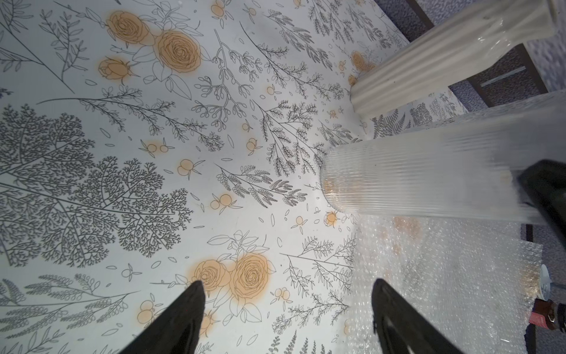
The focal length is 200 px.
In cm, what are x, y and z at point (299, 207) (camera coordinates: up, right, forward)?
(-3.5, 1.7, 23.9)

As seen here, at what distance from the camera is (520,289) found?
0.441 m

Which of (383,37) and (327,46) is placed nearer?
(327,46)

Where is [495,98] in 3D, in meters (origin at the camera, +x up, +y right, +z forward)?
(0.179, 0.520, 0.490)

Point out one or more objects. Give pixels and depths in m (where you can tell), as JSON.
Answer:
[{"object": "bubble wrap", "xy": [434, 284], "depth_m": 0.352}, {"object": "vase", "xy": [413, 180]}]

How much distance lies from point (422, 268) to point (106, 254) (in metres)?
0.428

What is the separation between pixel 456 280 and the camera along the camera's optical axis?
14.88 inches

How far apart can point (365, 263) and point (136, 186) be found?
0.280 m

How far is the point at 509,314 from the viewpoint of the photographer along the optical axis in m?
0.420

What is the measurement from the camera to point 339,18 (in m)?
0.303

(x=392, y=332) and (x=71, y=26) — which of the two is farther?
(x=71, y=26)

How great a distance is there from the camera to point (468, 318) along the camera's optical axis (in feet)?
1.231

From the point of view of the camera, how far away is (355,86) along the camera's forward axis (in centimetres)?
28.9

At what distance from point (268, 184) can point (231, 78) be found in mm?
114

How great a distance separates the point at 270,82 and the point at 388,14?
1.118ft

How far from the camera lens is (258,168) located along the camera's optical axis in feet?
0.717

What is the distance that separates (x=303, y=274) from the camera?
0.233m

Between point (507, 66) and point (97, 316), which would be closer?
point (97, 316)
